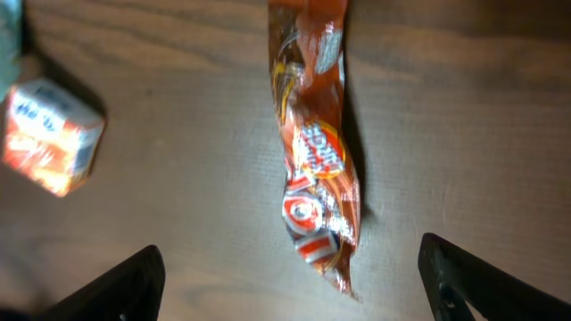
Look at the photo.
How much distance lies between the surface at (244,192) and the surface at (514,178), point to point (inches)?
6.1 inches
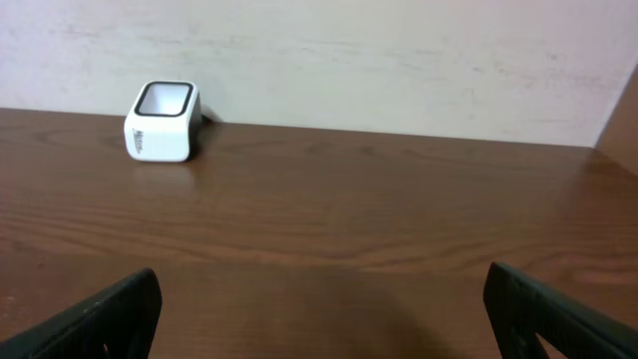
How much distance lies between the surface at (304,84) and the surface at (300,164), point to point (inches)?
6.3 inches
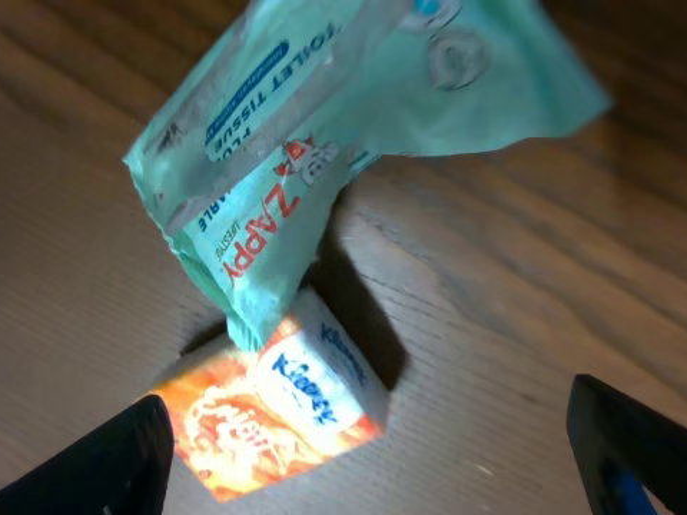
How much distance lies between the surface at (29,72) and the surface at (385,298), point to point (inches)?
5.9 inches
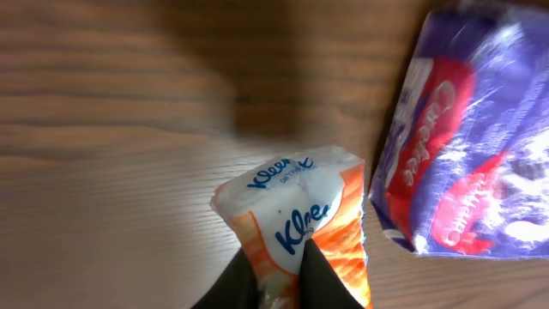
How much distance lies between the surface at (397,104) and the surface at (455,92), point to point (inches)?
1.7 inches
